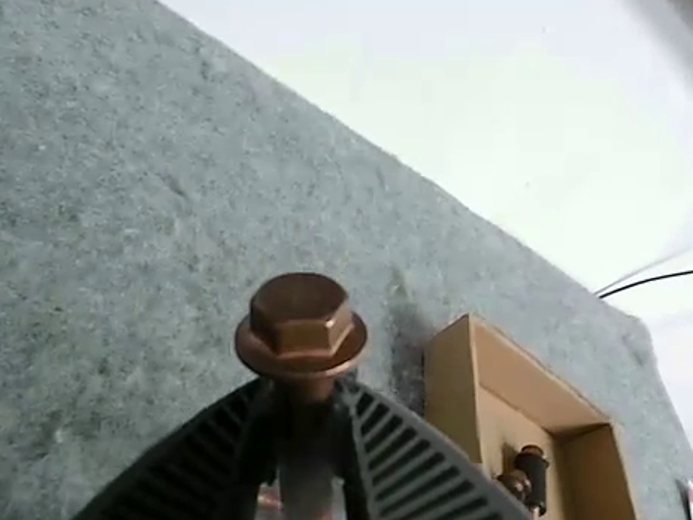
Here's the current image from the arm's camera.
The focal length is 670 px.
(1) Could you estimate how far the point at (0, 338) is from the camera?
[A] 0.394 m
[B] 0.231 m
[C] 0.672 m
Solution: B
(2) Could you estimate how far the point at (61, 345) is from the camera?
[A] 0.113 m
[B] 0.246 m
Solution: B
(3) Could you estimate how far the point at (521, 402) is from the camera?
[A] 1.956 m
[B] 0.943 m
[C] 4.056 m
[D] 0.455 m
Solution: D
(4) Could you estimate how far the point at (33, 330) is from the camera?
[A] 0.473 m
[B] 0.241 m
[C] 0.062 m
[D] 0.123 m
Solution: B
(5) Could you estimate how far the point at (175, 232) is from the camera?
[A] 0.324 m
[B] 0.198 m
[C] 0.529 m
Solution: A
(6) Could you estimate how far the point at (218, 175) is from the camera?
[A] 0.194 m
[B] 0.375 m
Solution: B
